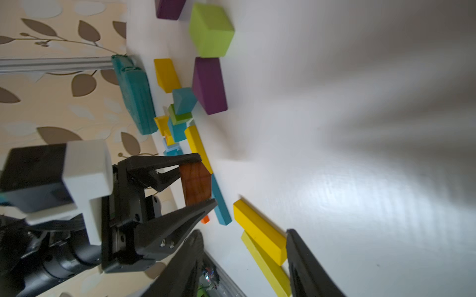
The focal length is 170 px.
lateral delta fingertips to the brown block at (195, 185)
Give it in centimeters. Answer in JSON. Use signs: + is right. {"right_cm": -5.6}
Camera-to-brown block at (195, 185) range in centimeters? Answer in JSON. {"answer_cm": 20.0}
